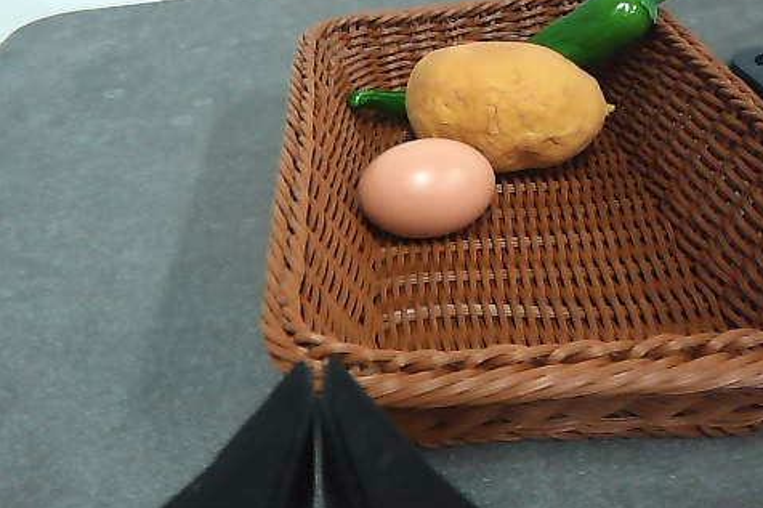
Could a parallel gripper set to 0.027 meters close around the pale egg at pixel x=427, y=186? No
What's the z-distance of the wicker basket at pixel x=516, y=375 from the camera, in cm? About 19.2 centimeters
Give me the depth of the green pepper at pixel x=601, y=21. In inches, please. About 14.5 inches
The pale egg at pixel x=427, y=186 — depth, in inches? About 12.0 inches
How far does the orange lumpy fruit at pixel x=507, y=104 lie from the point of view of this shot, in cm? About 32.6 centimeters
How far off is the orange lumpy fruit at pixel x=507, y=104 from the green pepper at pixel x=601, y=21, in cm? About 8.5 centimeters
